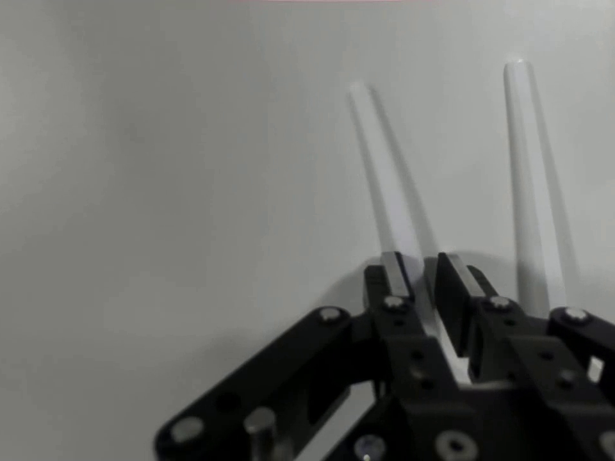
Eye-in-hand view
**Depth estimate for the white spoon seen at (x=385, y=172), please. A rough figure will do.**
It's roughly 16 centimeters from the lens.

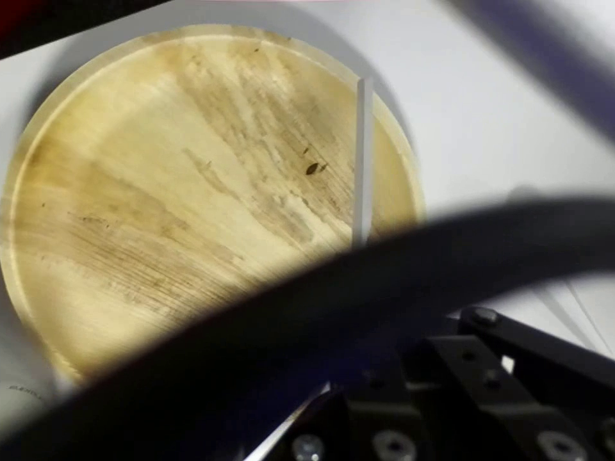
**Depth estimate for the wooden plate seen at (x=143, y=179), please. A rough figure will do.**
It's roughly 26 centimeters from the lens.

